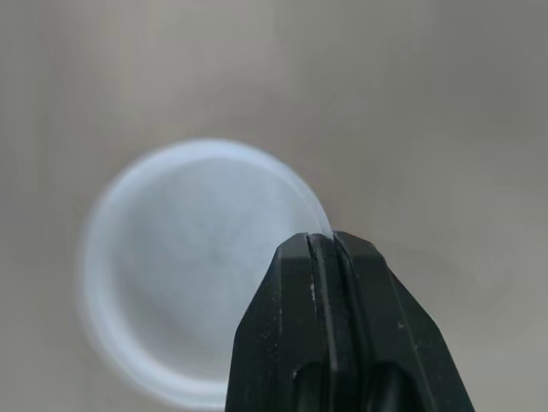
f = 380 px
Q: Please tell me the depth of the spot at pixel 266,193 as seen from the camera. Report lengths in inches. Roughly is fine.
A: 4 in
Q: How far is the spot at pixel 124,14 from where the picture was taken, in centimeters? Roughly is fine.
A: 11 cm
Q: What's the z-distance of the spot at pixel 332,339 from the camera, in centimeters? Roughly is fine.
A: 6 cm
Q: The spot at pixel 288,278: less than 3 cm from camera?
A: no
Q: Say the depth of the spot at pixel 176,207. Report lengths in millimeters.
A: 106 mm
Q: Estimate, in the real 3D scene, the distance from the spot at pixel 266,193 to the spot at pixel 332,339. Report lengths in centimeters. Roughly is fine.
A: 5 cm
